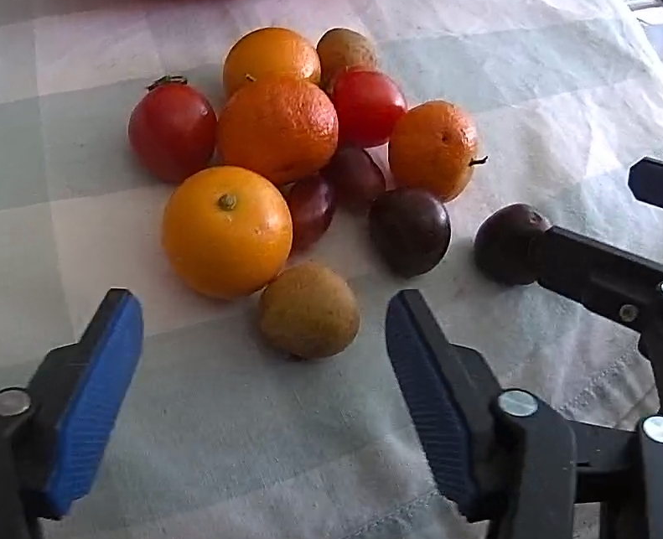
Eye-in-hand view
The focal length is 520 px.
- Tell me how far into the scene pixel x=460, y=100 sits, measured from the camera. Answer in inches. Digits only.
= 9.2
- Please report how much more distance separates the camera from pixel x=471, y=204 than from pixel x=240, y=163. Answer in inches. Digits only.
= 1.9
- At what distance from the camera does pixel x=169, y=313 appear in inches? Digits only.
= 6.0
- What's the camera's distance to pixel x=115, y=444 in inches? Digits only.
= 5.1
- Which object, pixel x=231, y=206 or pixel x=408, y=39, has more distance to the camera?
= pixel x=408, y=39
